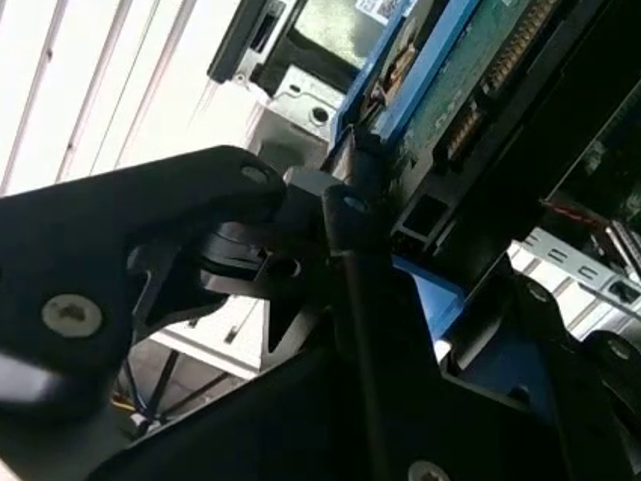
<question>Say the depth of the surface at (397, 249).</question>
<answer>Approximately 12.5 cm</answer>
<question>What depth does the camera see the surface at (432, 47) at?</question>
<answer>Approximately 14.0 cm</answer>
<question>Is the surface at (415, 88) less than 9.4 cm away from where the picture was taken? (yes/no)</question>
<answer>No</answer>
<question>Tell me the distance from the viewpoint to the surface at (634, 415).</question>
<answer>Approximately 10.1 cm</answer>
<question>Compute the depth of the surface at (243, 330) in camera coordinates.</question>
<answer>Approximately 61.5 cm</answer>
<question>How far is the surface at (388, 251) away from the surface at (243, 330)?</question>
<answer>Approximately 52.5 cm</answer>
